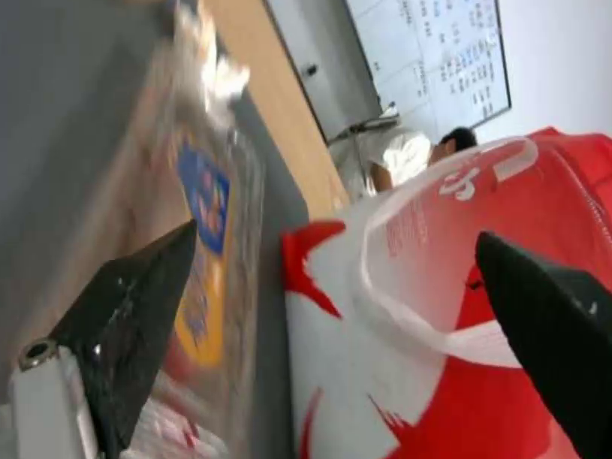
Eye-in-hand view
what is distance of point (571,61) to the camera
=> Looks like 2709 millimetres.
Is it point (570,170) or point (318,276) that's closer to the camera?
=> That would be point (570,170).
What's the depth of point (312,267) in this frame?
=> It's roughly 372 millimetres from the lens.
